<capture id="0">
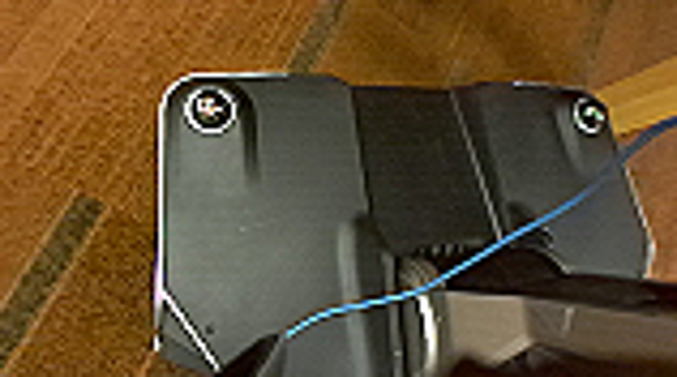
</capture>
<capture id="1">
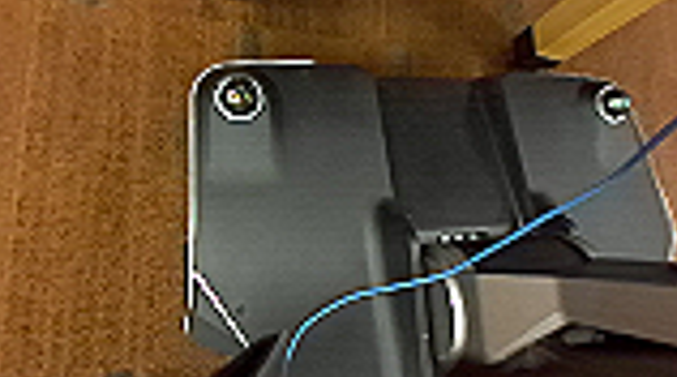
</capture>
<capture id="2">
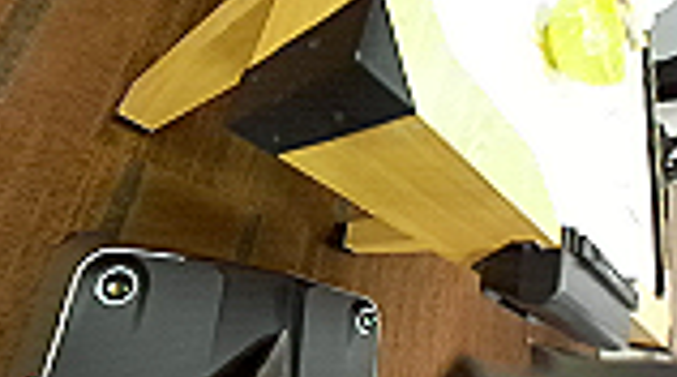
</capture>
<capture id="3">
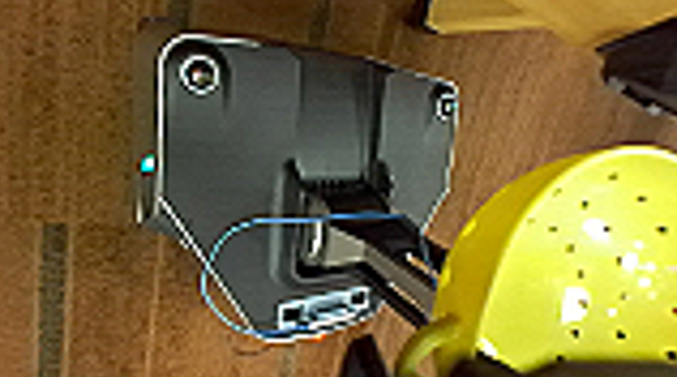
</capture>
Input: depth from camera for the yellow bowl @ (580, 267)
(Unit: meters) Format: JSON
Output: {"value_m": 0.17}
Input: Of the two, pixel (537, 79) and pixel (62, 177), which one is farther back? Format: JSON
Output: {"value": "pixel (537, 79)"}
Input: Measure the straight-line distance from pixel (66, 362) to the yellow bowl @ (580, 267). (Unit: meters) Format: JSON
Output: {"value_m": 1.09}
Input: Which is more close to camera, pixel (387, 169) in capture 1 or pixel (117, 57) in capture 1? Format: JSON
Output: {"value": "pixel (387, 169) in capture 1"}
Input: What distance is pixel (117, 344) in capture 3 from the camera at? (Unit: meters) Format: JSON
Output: {"value_m": 0.94}
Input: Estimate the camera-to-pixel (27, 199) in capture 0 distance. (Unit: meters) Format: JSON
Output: {"value_m": 0.63}
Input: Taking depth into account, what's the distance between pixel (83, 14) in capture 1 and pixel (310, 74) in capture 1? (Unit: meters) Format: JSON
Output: {"value_m": 0.51}
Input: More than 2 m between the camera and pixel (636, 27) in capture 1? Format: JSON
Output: {"value": false}
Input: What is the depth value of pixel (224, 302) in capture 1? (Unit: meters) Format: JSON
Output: {"value_m": 0.39}
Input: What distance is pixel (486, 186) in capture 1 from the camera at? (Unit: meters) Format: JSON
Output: {"value_m": 0.53}
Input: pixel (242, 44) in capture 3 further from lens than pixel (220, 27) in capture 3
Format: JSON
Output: {"value": false}
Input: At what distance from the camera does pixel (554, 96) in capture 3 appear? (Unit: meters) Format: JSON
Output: {"value_m": 1.58}
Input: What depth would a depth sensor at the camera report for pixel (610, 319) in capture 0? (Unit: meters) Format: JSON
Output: {"value_m": 0.20}
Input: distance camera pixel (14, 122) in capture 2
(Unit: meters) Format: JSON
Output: {"value_m": 0.74}
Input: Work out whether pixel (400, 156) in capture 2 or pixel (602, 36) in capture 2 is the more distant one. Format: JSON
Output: {"value": "pixel (602, 36) in capture 2"}
